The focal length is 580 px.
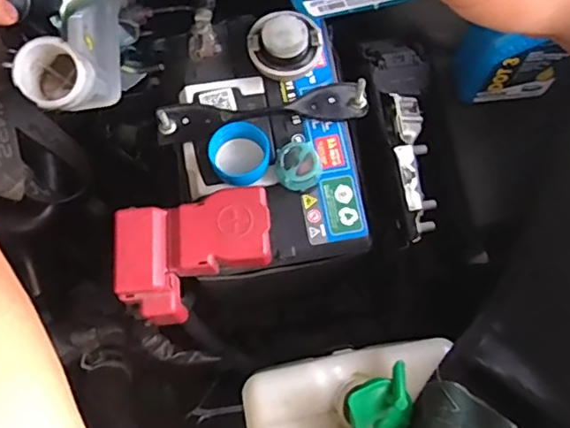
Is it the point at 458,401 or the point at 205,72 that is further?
the point at 205,72

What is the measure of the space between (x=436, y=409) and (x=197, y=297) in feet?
0.707

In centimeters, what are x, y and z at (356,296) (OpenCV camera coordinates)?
(7.0, 8.1, 56.1)

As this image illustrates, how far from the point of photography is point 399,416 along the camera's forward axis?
1.194 feet

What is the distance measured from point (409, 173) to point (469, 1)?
17.8 centimetres

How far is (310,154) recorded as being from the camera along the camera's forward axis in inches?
15.74

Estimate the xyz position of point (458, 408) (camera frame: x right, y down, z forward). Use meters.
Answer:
(0.105, 0.119, 0.349)

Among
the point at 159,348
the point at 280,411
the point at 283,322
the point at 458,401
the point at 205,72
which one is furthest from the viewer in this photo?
the point at 283,322

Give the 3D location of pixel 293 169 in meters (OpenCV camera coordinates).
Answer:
(0.006, -0.031, 0.394)

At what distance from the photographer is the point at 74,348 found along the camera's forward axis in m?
0.537

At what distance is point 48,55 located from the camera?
0.380m

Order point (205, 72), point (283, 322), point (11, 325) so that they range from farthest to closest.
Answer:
point (283, 322) > point (205, 72) > point (11, 325)

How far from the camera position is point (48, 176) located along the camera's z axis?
1.633 ft

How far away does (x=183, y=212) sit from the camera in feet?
1.191

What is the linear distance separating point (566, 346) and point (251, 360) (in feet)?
0.875

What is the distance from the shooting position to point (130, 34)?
59.3 cm

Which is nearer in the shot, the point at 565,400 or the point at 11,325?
the point at 11,325

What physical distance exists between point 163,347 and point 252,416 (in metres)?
0.132

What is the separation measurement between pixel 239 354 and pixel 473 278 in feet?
0.779

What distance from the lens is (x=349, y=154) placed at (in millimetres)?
412

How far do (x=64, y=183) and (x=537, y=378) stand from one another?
402 mm

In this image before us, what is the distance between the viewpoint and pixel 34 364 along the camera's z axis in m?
0.264

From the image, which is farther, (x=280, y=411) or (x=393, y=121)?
(x=393, y=121)
